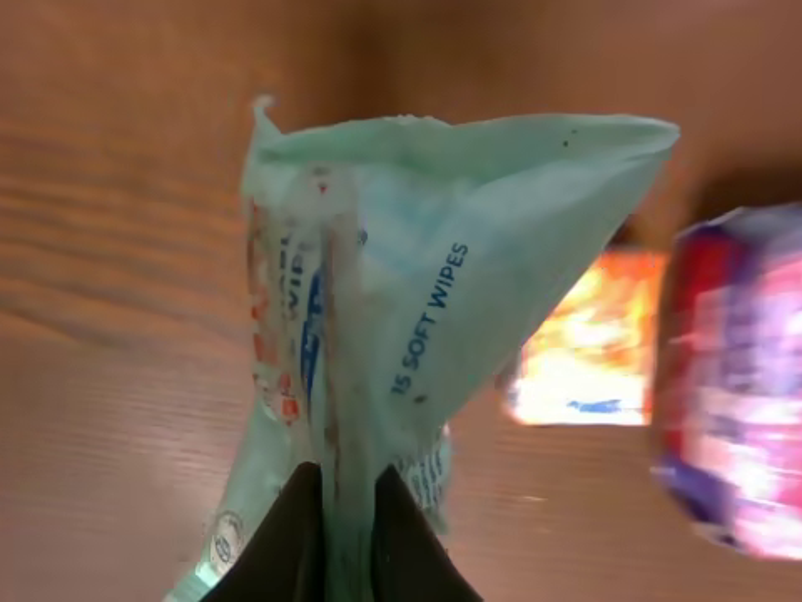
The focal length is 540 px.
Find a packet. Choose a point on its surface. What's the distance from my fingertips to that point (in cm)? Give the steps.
Where the fingertips would meet: at (332, 494), depth ≈ 9.5 cm
Packet: at (766, 435), depth ≈ 19.4 cm
Ahead = object depth − fingertip depth = 19.4 − 9.5 = 9.9 cm
Right of the fingertips ≈ 15.5 cm
Down from the fingertips ≈ 1.4 cm
Total distance = √(ahead² + right² + down²) = √(9.9² + 15.5² + 1.4²) = 18.4 cm
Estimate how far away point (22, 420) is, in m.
0.240
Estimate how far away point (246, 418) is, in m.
0.245
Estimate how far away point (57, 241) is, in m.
0.233
